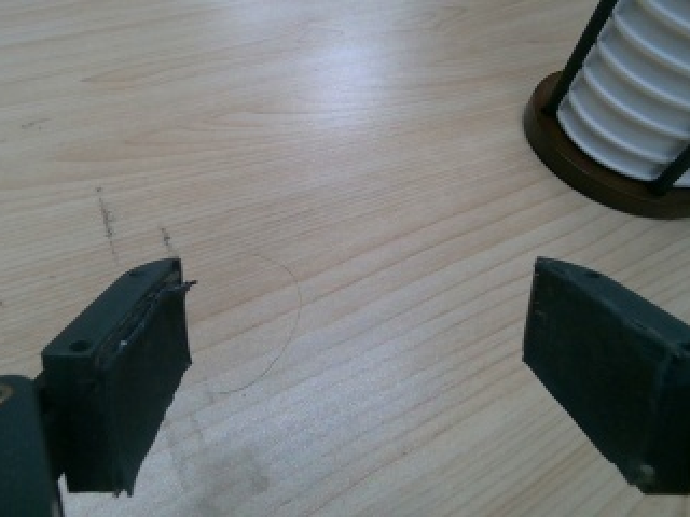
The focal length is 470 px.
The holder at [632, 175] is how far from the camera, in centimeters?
22.9 cm.
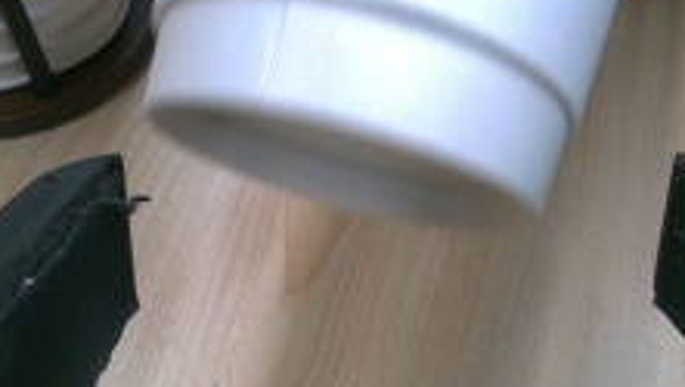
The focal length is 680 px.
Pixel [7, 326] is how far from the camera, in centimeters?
6.4 cm.
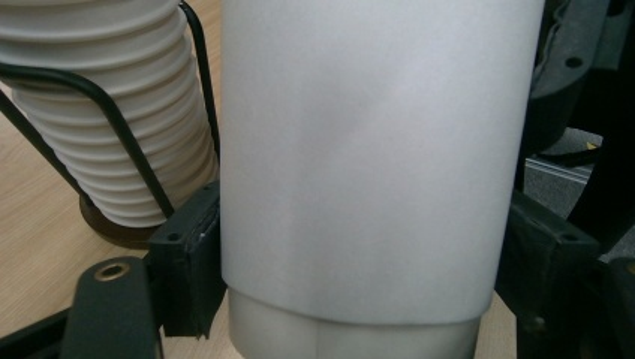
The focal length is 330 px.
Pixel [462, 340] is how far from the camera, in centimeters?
6.6 cm.
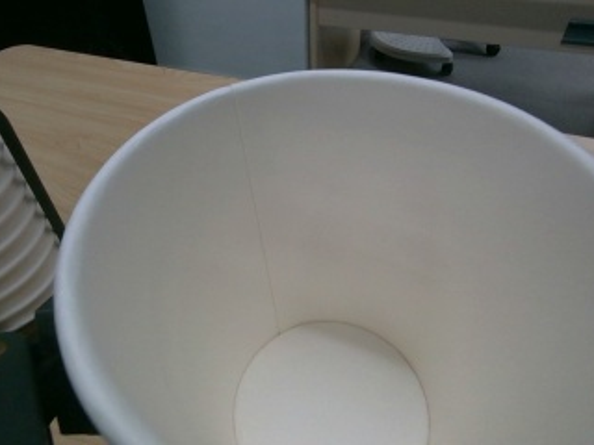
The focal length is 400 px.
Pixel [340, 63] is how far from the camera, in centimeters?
185.4 cm.
